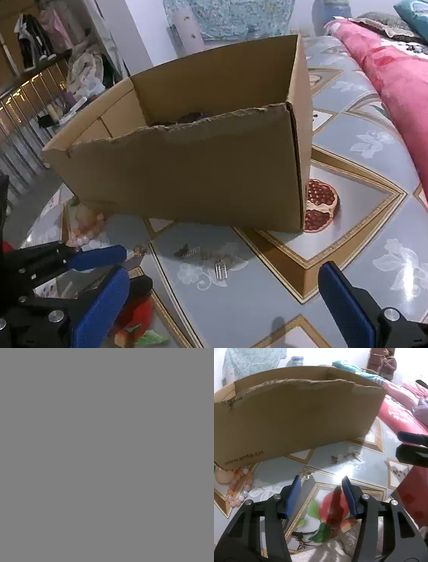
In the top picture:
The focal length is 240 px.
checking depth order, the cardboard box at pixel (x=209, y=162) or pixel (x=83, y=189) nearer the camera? the cardboard box at pixel (x=209, y=162)
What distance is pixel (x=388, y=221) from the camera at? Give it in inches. roughly 5.8 in
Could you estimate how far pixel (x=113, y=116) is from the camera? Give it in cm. roughly 35.4 cm
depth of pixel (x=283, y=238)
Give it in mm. roughly 179 mm
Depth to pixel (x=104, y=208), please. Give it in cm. roughly 28.0 cm
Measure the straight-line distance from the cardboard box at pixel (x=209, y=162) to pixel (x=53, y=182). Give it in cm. roughly 213.1 cm
